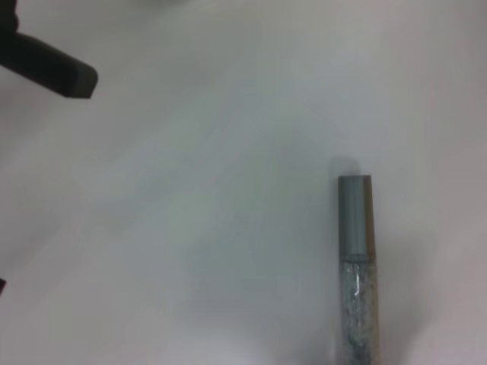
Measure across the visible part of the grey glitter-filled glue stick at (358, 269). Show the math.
True span ~ 1.3 cm
Opposite edges: (340, 271), (376, 269)
Span in the image = sqrt((376 - 340)**2 + (271 - 269)**2) = 36 px
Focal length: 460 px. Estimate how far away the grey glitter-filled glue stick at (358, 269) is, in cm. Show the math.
Distance = focal length * true span / span in the image = 460 * 1.3 / 36 = 16.6 cm
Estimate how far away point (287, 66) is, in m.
0.18
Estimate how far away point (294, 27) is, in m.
0.18
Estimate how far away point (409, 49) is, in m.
0.18
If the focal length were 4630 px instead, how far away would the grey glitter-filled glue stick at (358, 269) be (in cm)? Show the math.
Distance = focal length * true span / span in the image = 4630 * 1.3 / 36 = 167.2 cm
